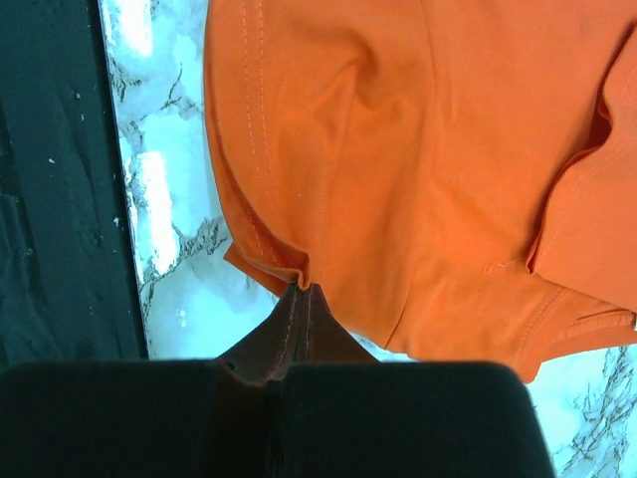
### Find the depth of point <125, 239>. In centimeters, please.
19.0 cm.

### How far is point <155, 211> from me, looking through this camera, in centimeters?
18.7 cm.

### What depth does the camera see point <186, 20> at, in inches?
6.5 in.

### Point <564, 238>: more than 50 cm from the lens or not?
No.

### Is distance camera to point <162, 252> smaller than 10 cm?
No.

